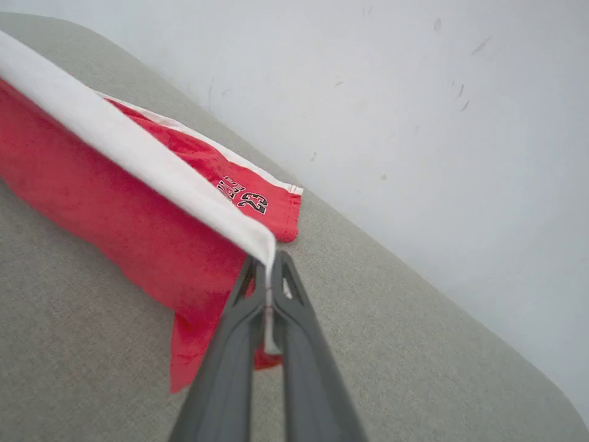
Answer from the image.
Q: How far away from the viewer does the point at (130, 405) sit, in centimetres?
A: 16.2 cm from the camera.
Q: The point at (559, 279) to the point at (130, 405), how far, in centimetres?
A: Straight line: 56.8 cm.
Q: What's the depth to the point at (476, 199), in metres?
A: I'd estimate 0.472 m.
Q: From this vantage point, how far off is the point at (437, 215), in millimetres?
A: About 509 mm from the camera.
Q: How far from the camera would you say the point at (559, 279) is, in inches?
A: Estimated at 18.2 in.
